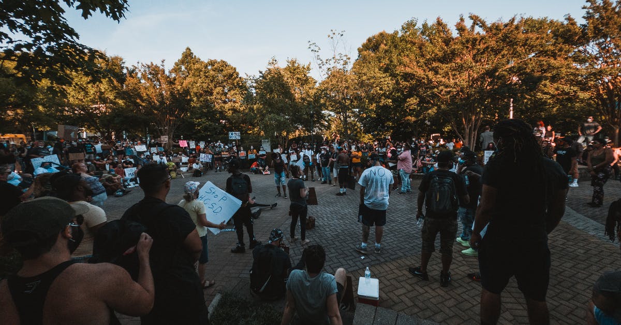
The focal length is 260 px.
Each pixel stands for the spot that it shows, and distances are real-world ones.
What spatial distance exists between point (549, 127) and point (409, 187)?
10.3 m

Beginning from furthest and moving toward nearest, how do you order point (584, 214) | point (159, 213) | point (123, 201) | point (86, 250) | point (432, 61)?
point (432, 61), point (123, 201), point (584, 214), point (86, 250), point (159, 213)

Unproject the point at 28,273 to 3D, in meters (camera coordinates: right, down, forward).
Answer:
(-1.37, 0.54, 1.24)

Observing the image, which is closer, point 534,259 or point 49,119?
point 534,259

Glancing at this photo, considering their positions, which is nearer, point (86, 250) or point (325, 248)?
point (86, 250)

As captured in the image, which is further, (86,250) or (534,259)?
(86,250)

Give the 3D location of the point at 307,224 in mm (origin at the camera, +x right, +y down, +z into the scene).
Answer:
(-90, 1654, 6824)

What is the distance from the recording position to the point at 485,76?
51.4 ft

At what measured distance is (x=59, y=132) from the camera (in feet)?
45.6

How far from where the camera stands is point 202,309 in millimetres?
2119

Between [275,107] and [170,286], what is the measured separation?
20.5 m

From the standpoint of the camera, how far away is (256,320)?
3.25 m

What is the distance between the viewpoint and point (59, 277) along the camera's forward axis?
1.24 metres

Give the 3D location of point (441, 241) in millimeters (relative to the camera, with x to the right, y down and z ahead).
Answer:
(2014, 1215, 3932)

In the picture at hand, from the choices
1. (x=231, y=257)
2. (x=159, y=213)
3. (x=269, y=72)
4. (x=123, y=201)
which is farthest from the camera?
(x=269, y=72)

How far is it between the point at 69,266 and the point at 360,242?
5246mm

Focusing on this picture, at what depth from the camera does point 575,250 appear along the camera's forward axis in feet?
16.5

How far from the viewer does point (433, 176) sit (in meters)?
4.02

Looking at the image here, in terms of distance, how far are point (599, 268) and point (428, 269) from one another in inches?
110

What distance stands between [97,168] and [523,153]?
1864 centimetres

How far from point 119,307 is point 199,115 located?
35.7 meters

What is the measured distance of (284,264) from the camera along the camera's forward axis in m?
3.81

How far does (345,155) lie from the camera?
10414 millimetres
